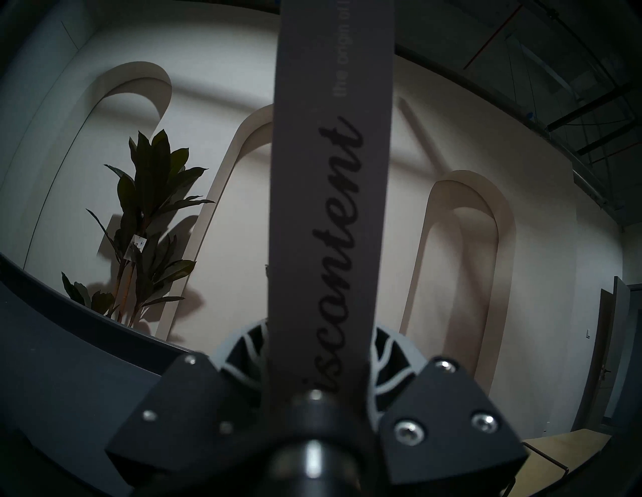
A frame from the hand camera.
Check which of the spot at pixel (500, 437) and the spot at pixel (117, 364) is farther from the camera. Use a full sentence.
As for the spot at pixel (500, 437) and the spot at pixel (117, 364), the farther away is the spot at pixel (117, 364).
Checking: how far is the spot at pixel (283, 327) from the spot at pixel (118, 59) in meters? Use a full sentence.
A string stretched from the spot at pixel (283, 327) to the spot at pixel (118, 59) would measure 2.47 metres.
Checking: how far is the spot at pixel (433, 218) from the spot at pixel (117, 364) in meters? Use a full sentence.
Taking depth into account, the spot at pixel (433, 218) and the spot at pixel (117, 364) are 1.90 metres apart.
Camera distance of the spot at pixel (283, 327) in meters? Use a full sentence.
The spot at pixel (283, 327) lies at roughly 0.07 metres from the camera.
